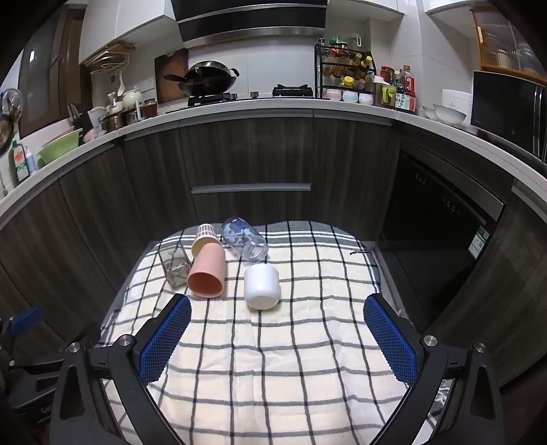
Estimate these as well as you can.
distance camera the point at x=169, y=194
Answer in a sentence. From the lens, the point at x=169, y=194 is about 1.003 m away.
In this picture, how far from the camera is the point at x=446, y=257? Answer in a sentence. The distance from the camera to the point at x=446, y=257 is 0.516 m.
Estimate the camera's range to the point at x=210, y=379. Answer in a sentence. The range from the camera to the point at x=210, y=379 is 0.264 m.
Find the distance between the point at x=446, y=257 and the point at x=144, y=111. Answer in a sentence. Going straight from the point at x=446, y=257 to the point at x=144, y=111 covers 1.796 m.
